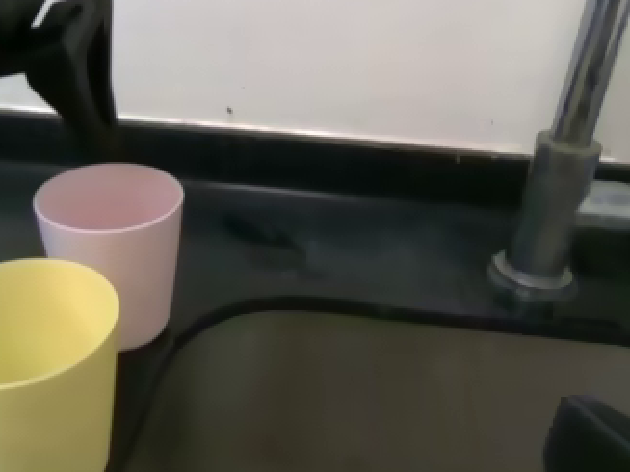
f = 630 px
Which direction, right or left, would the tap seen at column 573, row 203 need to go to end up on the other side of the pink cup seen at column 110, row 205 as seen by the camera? left
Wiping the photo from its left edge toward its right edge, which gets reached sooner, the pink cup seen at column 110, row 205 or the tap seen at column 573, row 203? the pink cup
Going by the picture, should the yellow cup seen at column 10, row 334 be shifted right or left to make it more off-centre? left
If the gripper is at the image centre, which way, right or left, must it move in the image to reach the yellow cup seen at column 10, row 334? left
